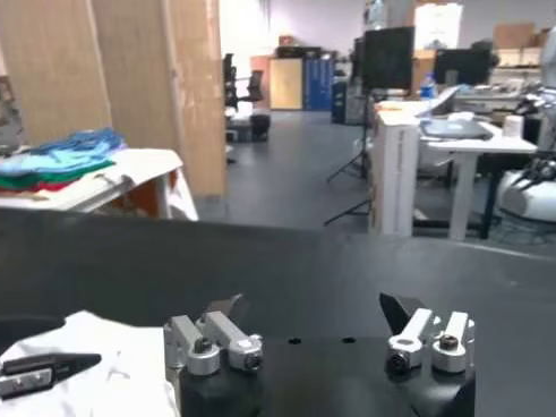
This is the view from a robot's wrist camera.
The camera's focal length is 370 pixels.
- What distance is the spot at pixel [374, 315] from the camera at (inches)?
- 18.7 in.
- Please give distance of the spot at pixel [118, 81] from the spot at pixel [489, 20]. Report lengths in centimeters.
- 596.6 cm.
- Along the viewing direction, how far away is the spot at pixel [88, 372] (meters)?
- 0.379 m.
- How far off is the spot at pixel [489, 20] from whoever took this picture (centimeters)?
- 576.9 cm.
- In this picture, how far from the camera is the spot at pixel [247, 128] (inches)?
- 213.1 in.
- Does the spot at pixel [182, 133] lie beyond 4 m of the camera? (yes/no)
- No.
